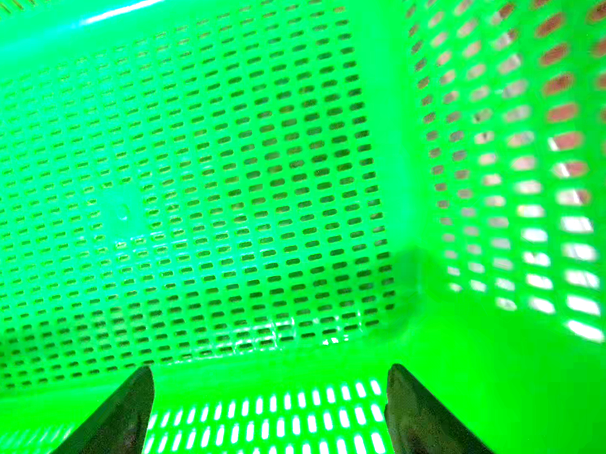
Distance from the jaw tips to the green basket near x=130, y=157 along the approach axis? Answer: 12.5 cm
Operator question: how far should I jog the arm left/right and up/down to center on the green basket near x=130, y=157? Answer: 8.8 cm left, then 4.2 cm up
